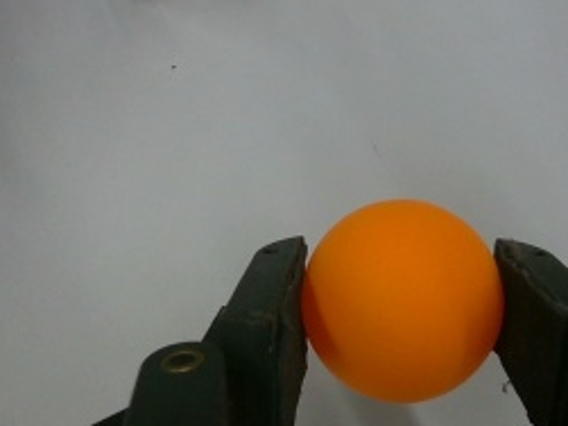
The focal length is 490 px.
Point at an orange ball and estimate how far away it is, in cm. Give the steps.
Position in the image: (401, 279)
Edges: (332, 371), (472, 230)
Apparent size = √((472 − 332)² + (371 − 230)²) = 199 px
Physical size ≈ 3.2 cm
Distance = focal length × physical size / apparent size = 490 × 3.2 / 199 = 7.9 cm
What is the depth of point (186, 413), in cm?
5.4
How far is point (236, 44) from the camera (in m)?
0.183
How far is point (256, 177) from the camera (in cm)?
16.4
